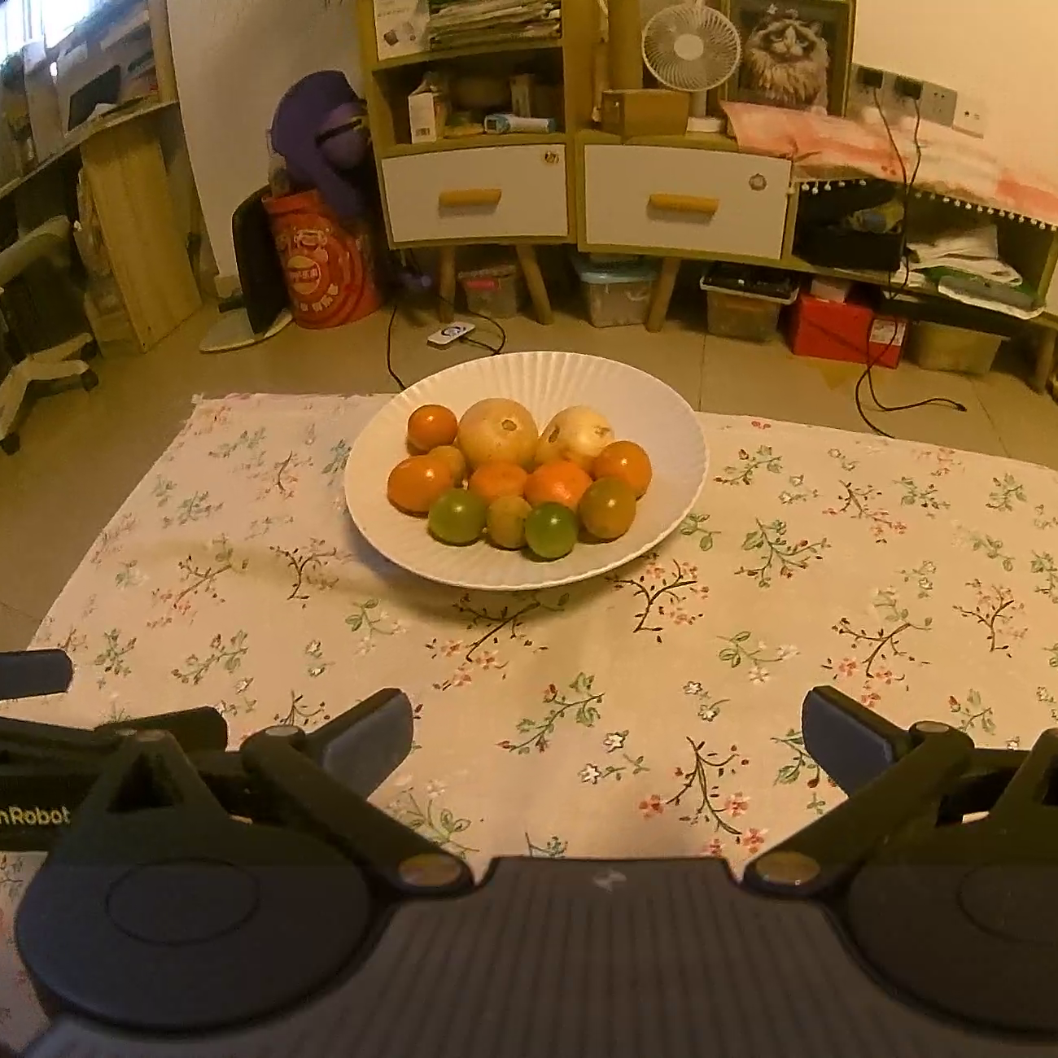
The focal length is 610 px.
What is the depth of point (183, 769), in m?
0.064
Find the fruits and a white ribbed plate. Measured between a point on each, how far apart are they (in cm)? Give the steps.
Fruits: at (517, 479), depth ≈ 33.1 cm
White ribbed plate: at (678, 424), depth ≈ 36.1 cm
Difference in the image plane ≈ 10.0 cm
Depth difference = 36.1 − 33.1 = 3.0 cm
Total distance = √(difference in the image plane² + depth difference²) = √(10.0² + 3.0²) = 10.4 cm
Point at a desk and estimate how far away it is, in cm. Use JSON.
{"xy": [898, 570], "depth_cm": 32.2}
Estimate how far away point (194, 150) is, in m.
1.110
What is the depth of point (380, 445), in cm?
35.3
